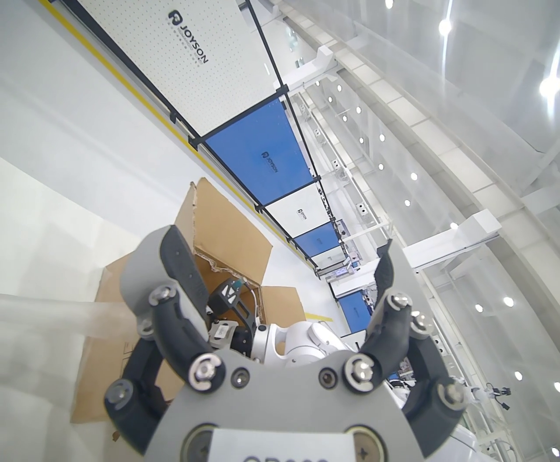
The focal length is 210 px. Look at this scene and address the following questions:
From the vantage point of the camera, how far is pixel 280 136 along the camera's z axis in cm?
251.4

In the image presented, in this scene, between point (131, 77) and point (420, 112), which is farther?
point (420, 112)

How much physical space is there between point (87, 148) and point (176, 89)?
3.748 ft

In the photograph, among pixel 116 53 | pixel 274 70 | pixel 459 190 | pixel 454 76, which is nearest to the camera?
pixel 116 53

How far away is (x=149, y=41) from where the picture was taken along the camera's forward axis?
1.50 metres

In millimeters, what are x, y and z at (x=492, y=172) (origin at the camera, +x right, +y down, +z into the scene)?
(5505, -1564, 5161)

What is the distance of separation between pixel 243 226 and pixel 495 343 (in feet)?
29.99

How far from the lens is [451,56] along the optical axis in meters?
4.56

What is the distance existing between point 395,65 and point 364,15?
1.89 metres

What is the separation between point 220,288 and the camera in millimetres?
341

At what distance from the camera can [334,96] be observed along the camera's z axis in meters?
8.08

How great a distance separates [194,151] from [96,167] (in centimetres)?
129.0

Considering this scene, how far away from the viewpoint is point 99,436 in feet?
0.84

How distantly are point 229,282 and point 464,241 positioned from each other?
7.32 m

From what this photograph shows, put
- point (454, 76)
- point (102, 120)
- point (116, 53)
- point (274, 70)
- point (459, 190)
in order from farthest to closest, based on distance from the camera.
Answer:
1. point (459, 190)
2. point (454, 76)
3. point (274, 70)
4. point (116, 53)
5. point (102, 120)

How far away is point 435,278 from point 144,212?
8.36m

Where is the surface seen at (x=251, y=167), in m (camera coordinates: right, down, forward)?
(-0.438, -0.854, 2.783)

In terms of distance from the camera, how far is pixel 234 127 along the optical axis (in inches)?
89.89

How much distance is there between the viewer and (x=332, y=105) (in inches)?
326.19

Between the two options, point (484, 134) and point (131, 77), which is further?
point (484, 134)

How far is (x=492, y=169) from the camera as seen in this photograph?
5137 mm

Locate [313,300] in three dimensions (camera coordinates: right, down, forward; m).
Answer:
(0.660, 1.561, 4.701)

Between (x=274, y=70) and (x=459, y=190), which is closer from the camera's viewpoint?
(x=274, y=70)
